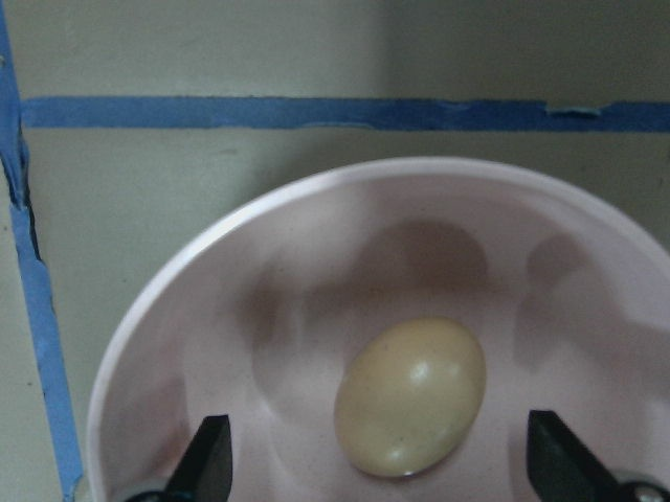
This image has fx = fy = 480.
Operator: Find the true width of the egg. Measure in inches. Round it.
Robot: 2 inches
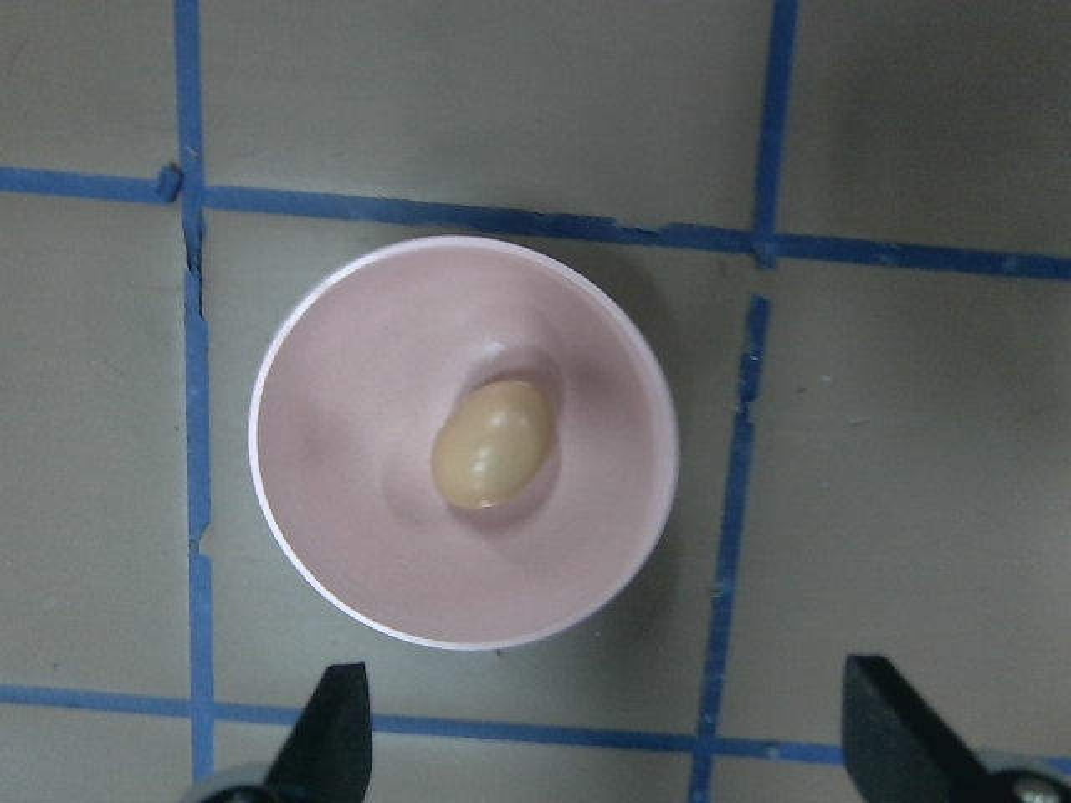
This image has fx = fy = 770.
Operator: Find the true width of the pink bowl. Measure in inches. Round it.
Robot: 6 inches
